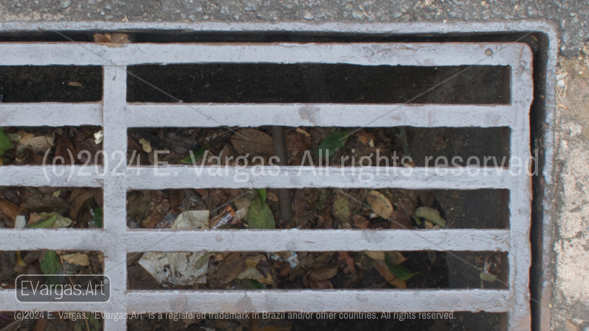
Relative to the camera, the drain opening at pixel [320, 84] sits at a depth of 522 mm.
Relative to the camera, the horizontal grate bar at pixel [316, 116] sits at a depth of 407 mm.
Relative to the camera, the brown leaf at pixel [252, 142] sits at a depth of 562 mm.
Relative to the camera, the surface at [397, 151] sits at a depth of 594 mm.
